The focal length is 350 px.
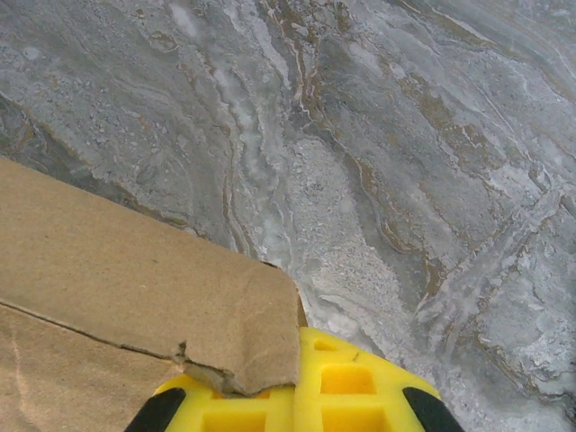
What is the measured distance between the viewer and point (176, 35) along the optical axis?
11.04 inches

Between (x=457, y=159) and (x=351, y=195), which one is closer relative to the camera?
(x=351, y=195)

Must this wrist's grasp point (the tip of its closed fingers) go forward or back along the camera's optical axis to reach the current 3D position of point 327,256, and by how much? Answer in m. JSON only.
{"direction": "forward", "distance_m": 0.182}

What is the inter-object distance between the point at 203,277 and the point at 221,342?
15 mm

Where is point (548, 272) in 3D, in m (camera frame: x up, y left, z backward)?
(-0.050, -0.232, -0.311)

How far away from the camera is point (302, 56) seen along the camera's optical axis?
29.9 cm

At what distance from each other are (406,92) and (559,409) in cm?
29.9

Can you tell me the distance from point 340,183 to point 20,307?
24.7 centimetres

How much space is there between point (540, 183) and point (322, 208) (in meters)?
0.214

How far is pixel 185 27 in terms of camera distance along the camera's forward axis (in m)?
0.283

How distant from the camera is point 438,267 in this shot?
11.47 inches

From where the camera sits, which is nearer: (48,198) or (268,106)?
(48,198)

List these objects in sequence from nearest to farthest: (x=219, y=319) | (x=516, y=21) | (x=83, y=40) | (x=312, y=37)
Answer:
(x=219, y=319)
(x=83, y=40)
(x=312, y=37)
(x=516, y=21)

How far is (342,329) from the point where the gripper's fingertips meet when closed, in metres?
0.186

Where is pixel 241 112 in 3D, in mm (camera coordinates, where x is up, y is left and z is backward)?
(83, 38, -281)

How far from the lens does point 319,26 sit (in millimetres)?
307

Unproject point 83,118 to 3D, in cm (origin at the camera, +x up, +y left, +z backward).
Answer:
(7.2, 15.2, -25.6)

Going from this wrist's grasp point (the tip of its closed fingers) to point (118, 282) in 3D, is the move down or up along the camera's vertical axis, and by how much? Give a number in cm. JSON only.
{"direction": "up", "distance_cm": 2.3}

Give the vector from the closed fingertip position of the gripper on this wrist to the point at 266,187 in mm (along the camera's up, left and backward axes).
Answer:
(58, 18, -181)

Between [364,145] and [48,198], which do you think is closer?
[48,198]

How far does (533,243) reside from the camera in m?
0.313

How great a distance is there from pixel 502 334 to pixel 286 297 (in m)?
0.292

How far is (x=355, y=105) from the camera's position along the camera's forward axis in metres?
0.301

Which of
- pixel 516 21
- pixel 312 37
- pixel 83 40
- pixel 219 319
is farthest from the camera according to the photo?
pixel 516 21

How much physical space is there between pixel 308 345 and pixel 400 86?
0.290 m

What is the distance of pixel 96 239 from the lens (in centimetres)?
7.5

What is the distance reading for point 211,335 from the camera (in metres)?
0.066
